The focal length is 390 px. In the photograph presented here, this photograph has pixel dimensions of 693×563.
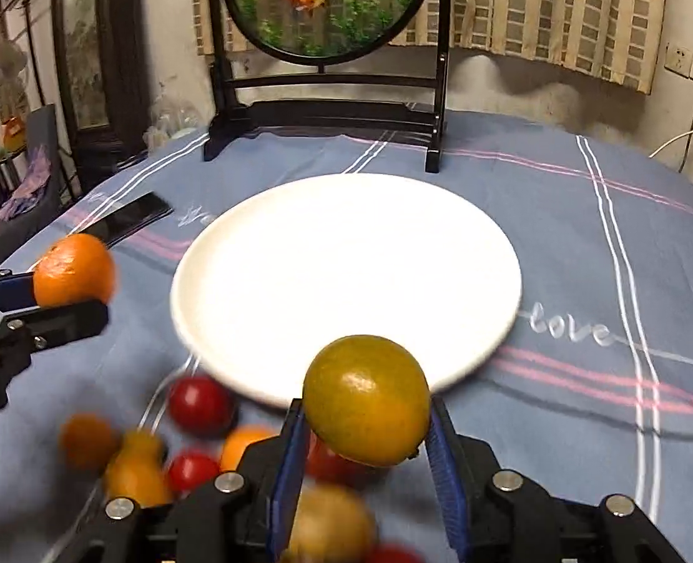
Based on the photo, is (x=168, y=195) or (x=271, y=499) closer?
(x=271, y=499)

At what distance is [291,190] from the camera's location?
14.23 inches

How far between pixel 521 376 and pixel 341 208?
225 mm

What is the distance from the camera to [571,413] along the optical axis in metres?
0.192

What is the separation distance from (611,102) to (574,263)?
0.889 meters

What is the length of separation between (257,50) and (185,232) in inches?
43.74

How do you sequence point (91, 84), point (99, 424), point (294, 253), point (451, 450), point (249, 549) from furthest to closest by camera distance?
point (91, 84)
point (294, 253)
point (99, 424)
point (451, 450)
point (249, 549)

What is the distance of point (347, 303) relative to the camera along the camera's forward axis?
278 millimetres

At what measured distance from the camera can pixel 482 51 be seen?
0.896 m

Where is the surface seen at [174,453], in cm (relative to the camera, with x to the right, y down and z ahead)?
(-10.3, 9.9, 19.4)

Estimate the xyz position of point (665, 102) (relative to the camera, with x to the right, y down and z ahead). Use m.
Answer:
(0.872, -0.531, 0.708)

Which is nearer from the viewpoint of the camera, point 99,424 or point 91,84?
point 99,424

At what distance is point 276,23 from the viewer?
45.6 cm

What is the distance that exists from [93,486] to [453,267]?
0.303 m

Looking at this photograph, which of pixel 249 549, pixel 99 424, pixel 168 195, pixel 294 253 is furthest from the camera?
pixel 168 195

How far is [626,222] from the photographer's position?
334 millimetres

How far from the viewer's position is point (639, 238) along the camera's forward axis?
31.2 cm

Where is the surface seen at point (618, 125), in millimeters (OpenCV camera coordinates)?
(760, -466, 828)

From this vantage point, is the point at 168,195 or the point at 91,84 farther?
the point at 91,84

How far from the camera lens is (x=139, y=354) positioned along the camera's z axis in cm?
25.2

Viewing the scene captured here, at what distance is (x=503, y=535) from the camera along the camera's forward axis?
0.057 metres

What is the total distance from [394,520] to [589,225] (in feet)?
1.100

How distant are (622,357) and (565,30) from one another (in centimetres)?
92.9
